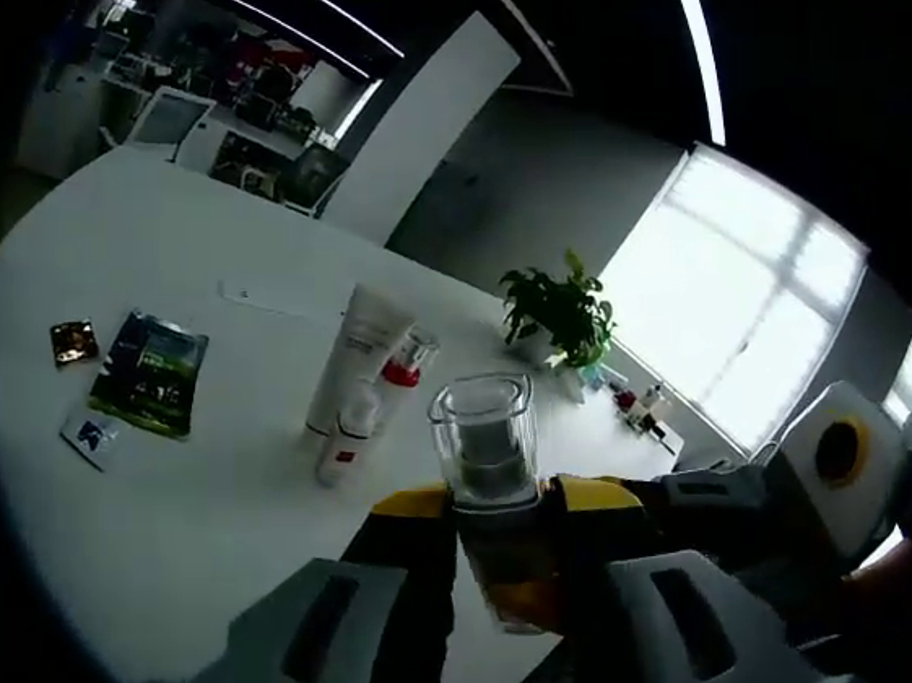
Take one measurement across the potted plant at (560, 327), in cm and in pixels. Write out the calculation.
Actual span ≈ 33.4 cm
Opposite edges: (539, 270), (575, 368)
Span in the image = sqrt((575 - 539)^2 + (368 - 270)^2) = 104 px
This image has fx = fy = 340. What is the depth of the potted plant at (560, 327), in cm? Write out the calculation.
Depth = focal length * actual span / span in the image = 340 * 33.4 / 104 = 109.2 cm
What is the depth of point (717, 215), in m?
2.144
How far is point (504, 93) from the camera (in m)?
3.494
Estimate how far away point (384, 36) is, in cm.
333.2
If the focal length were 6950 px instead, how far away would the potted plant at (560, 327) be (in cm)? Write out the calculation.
Depth = focal length * actual span / span in the image = 6950 * 33.4 / 104 = 2232.0 cm
